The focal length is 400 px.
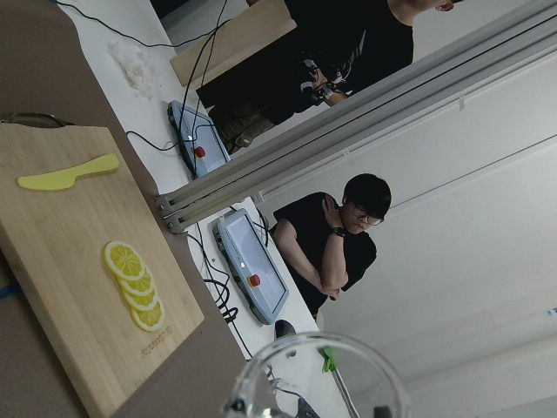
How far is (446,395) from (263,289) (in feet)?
5.45

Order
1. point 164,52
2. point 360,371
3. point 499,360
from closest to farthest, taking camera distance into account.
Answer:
point 360,371, point 164,52, point 499,360

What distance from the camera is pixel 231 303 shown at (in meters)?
0.95

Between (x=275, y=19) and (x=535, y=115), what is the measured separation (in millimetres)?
1752

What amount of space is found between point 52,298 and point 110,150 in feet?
0.84

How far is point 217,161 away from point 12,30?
661 millimetres

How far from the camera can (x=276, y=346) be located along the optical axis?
10.58 inches

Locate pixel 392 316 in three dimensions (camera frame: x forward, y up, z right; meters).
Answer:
(2.630, -0.712, 0.735)

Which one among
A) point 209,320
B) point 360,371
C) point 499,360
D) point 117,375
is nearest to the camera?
point 360,371

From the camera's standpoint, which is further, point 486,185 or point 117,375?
point 486,185

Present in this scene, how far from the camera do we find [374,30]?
1.49m

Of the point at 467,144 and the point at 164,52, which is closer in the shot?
the point at 164,52

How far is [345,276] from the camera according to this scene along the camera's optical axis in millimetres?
1642

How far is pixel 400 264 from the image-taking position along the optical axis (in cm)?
254.6

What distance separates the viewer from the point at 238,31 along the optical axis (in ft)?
3.92

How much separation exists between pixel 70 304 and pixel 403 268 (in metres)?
2.37

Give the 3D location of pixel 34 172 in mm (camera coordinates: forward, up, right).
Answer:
(447, 39, -273)

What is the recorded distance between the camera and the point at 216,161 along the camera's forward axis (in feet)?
3.81

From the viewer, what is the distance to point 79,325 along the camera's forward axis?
0.42 metres

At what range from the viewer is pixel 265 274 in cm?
113.2

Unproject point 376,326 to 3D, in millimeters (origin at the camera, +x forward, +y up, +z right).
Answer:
(2669, -792, 642)

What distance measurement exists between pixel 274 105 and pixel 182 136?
0.63 meters

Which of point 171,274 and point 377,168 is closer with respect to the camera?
point 171,274
